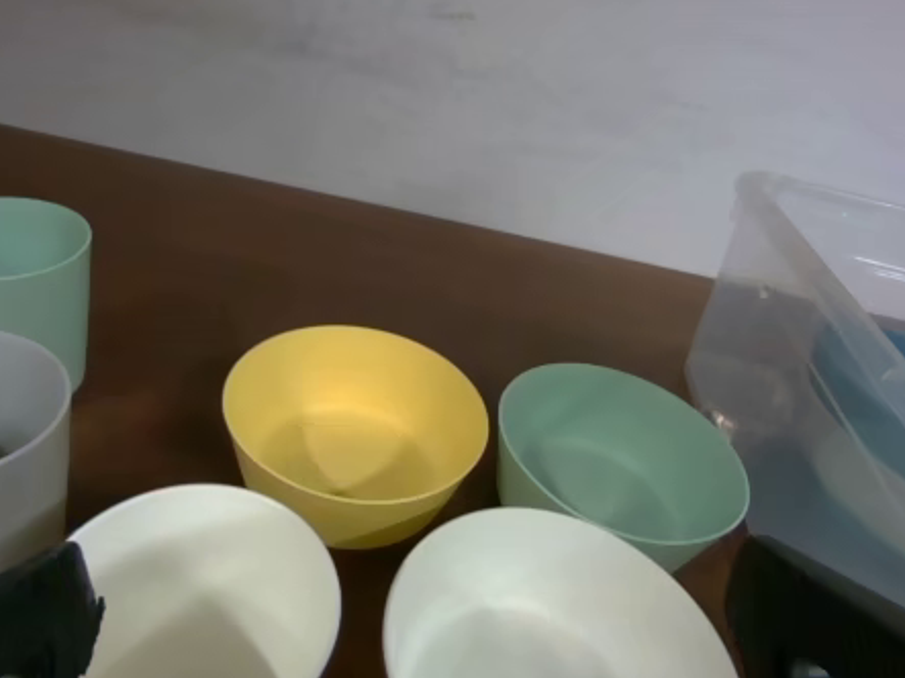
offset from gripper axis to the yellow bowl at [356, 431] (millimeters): left: 33; down: 124
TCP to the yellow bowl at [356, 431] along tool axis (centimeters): 22.2
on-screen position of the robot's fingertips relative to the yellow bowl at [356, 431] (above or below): below
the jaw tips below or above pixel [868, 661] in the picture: above
